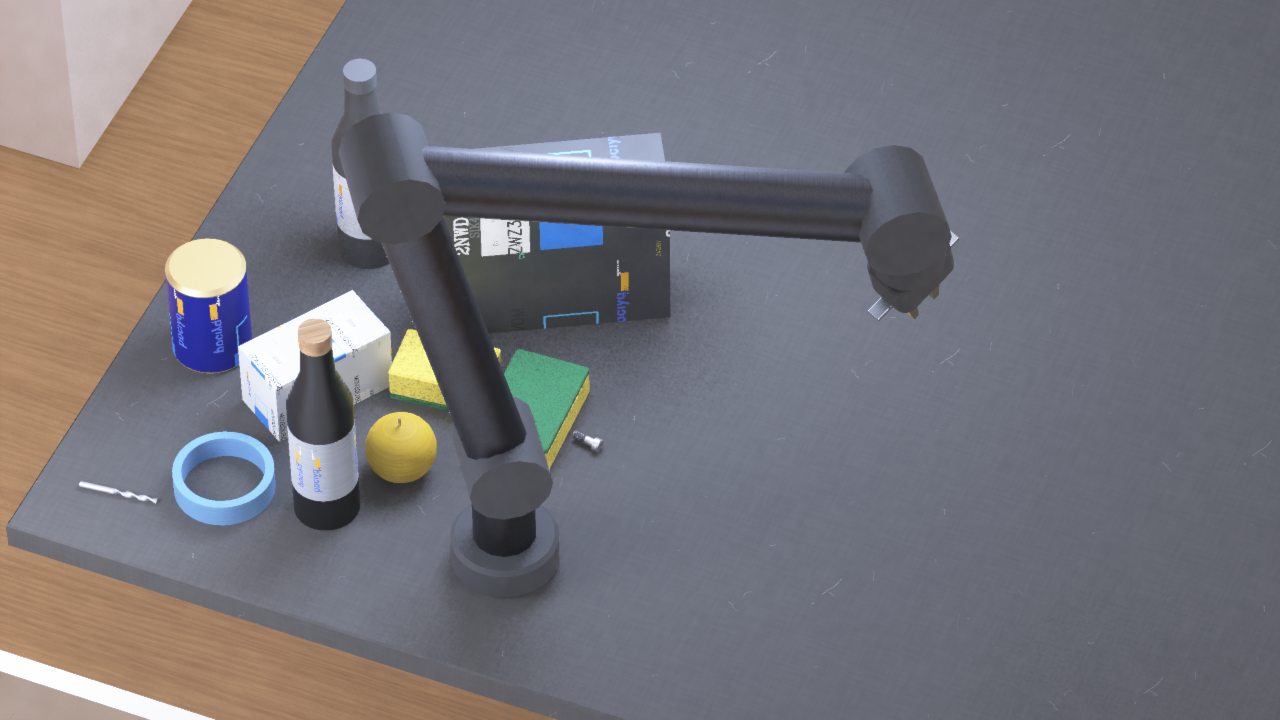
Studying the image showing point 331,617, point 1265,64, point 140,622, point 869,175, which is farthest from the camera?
point 140,622

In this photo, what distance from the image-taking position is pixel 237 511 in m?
5.235

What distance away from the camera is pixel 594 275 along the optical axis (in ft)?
17.590

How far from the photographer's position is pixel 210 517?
5.239 m

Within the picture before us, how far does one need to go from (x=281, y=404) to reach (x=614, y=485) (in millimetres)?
310

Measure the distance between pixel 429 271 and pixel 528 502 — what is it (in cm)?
30.9

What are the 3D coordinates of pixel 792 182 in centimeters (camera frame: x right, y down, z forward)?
(12.6, -14.7, 483.5)

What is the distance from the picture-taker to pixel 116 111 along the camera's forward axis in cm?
662.1

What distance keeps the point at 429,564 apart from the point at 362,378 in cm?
21.1

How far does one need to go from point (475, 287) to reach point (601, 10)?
0.452m

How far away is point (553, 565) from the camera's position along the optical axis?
5.189 metres

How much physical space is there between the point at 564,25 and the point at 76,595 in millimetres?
898

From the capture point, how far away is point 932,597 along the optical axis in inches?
203.96

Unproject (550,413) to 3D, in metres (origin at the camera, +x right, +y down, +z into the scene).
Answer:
(-0.081, 0.049, 5.291)

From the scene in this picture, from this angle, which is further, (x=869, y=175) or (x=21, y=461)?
(x=21, y=461)

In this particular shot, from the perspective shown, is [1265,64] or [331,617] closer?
[331,617]

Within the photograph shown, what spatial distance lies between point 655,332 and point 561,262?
0.122m

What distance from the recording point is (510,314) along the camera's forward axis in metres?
5.387

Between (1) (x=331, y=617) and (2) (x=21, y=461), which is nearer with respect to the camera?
(1) (x=331, y=617)

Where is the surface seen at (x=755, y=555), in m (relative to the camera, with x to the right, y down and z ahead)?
(0.103, 0.175, 5.216)

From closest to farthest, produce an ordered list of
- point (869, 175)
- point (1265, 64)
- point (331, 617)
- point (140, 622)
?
point (869, 175) < point (331, 617) < point (1265, 64) < point (140, 622)

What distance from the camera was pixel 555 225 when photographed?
17.413ft

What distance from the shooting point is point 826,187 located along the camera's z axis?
4.834 m
